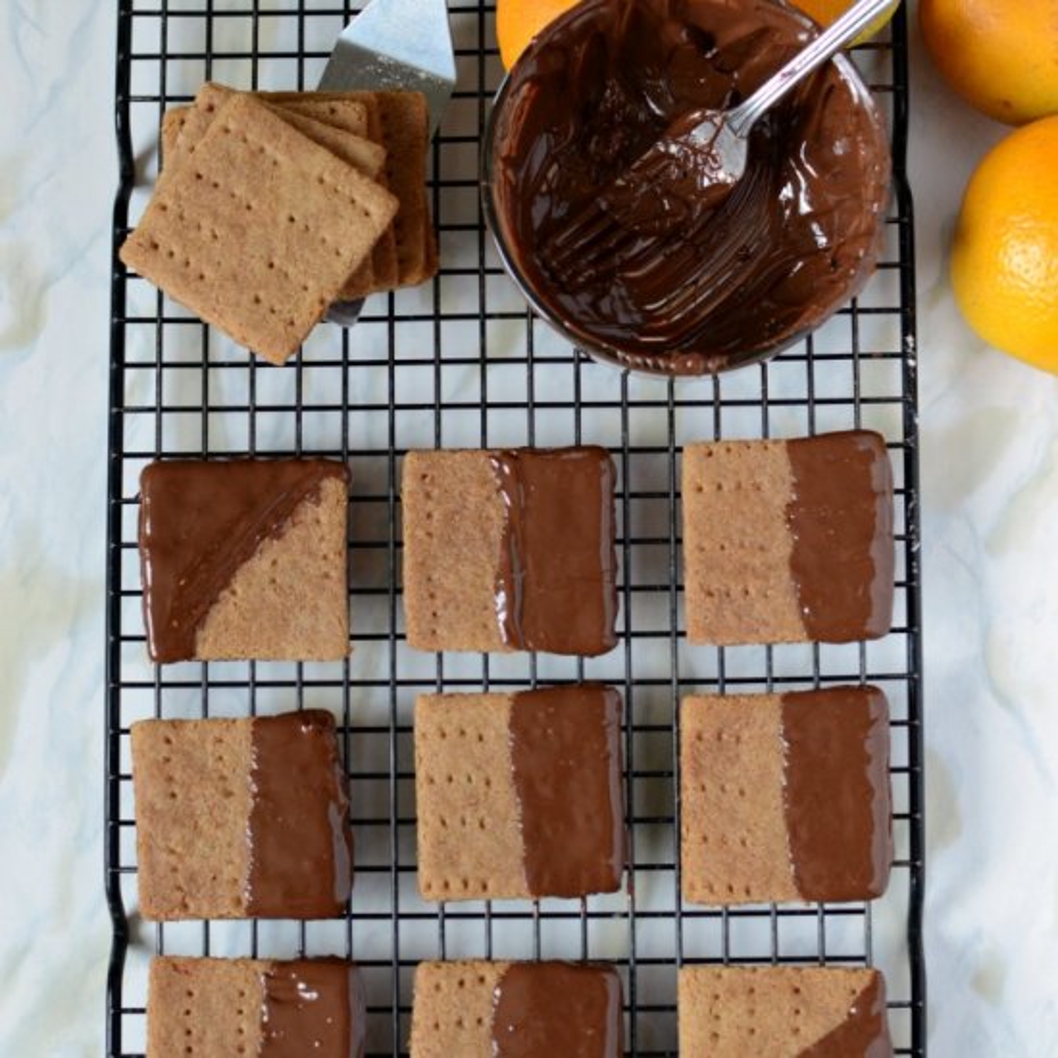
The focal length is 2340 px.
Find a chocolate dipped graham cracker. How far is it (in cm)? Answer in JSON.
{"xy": [241, 818], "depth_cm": 68.0}
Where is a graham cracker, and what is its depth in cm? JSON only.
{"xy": [276, 237], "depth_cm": 66.7}
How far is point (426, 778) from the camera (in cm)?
68.2
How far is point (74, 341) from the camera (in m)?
0.71
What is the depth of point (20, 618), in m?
0.71
